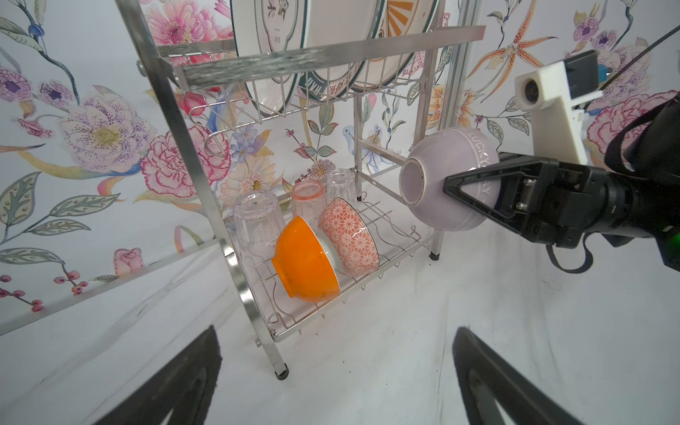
1. how far and which way, in camera directions (left/right, up/down, forward/back), is the dish rack at (202, 65) from the orange bowl at (301, 261)?
1: 1.2 inches right, 5.2 inches down, 6.0 inches back
2: 1.2 inches left, 5.2 inches up, 6.0 inches back
3: 1.2 inches left, 5.2 inches down, 6.0 inches back
4: 1.2 inches right, 5.2 inches up, 6.0 inches back
2: 1.2 inches left, 5.2 inches up, 6.0 inches back
2. To get the dish rack at (202, 65) onto the orange-and-white flower-patterned ceramic bowl at (341, 223), is the required image direction down or up?
1: up
2: down
2: down
3. Is the dish rack at (202, 65) closer to the camera or farther from it than the orange-and-white flower-patterned ceramic bowl at (341, 223)?
1: closer
2: farther
1: closer
